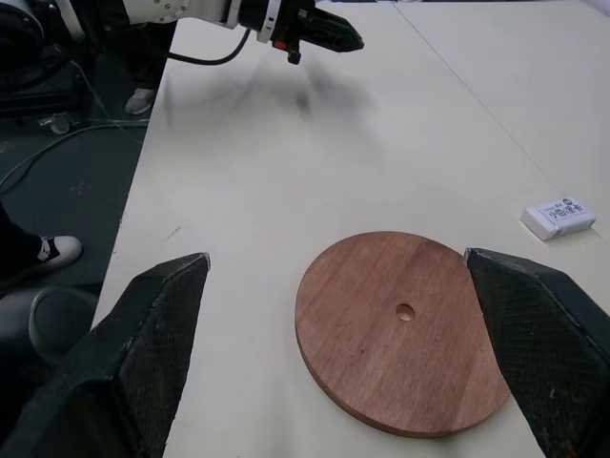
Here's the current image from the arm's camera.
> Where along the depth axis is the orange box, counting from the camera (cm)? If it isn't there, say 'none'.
none
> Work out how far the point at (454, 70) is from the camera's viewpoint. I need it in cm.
Depth: 52.3 cm.
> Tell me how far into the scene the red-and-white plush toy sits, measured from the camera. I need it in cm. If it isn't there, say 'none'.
none
